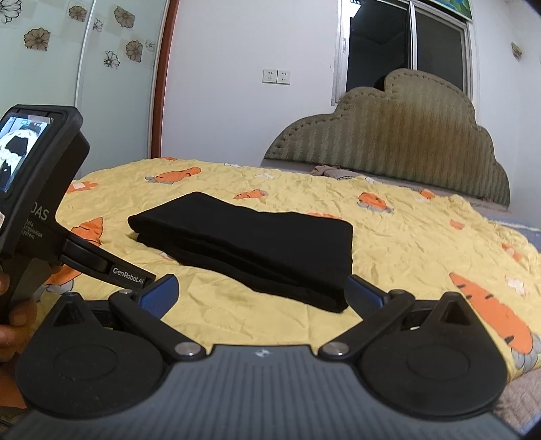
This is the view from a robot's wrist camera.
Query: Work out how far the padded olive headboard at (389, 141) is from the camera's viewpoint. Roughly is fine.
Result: 1.4 m.
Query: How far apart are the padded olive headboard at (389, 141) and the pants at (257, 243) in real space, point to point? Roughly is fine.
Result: 1.5 m.
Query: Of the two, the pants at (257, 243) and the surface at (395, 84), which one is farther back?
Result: The surface at (395, 84).
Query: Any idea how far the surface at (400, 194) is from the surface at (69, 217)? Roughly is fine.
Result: 1.0 m.
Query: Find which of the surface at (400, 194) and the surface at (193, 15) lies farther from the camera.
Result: The surface at (193, 15).
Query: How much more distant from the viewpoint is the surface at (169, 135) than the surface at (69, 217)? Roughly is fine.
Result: 1.2 m.
